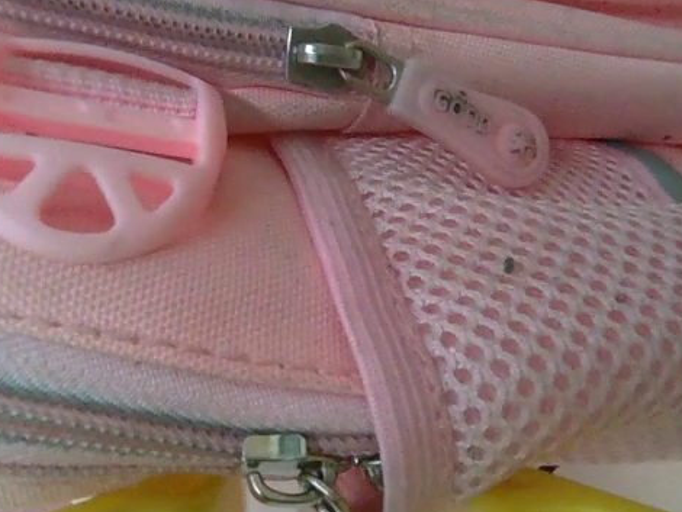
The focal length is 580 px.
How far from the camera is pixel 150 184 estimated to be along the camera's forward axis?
75mm

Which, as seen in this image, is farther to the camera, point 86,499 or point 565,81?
point 565,81

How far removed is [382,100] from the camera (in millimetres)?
89

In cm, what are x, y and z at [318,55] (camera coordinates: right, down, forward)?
(-0.3, -2.9, 8.5)

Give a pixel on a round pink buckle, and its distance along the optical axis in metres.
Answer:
[81, 150], 0.073 metres

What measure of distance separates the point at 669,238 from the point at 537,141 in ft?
0.08

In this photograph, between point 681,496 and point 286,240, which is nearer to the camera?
point 286,240

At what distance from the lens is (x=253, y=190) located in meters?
0.08

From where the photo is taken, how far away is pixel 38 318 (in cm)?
6.7

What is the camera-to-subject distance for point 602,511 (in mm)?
69

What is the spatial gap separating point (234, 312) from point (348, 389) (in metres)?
0.02

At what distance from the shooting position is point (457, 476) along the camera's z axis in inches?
2.81

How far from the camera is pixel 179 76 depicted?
0.08 meters

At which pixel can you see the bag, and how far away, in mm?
[154,309], 71 mm

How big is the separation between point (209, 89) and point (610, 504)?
2.99 inches

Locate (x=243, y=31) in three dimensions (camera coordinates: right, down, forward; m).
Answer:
(-0.014, -0.032, 0.083)

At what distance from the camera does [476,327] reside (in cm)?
7.5
